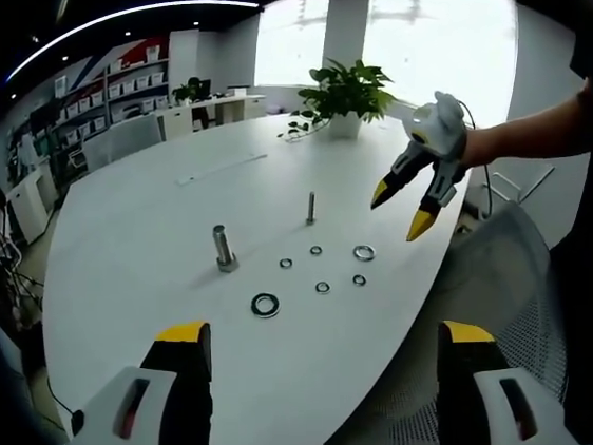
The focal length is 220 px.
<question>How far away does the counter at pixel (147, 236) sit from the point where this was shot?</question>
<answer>Close to 35.5 centimeters.</answer>
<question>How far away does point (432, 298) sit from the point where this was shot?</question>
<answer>Close to 27.3 centimeters.</answer>
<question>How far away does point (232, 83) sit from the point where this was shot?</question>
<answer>Close to 379.5 centimeters.</answer>
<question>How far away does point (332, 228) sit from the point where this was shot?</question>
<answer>Close to 38.6 centimeters.</answer>
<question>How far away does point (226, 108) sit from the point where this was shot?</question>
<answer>Close to 265.5 centimeters.</answer>
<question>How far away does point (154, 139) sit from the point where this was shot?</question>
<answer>Close to 89.7 centimeters.</answer>
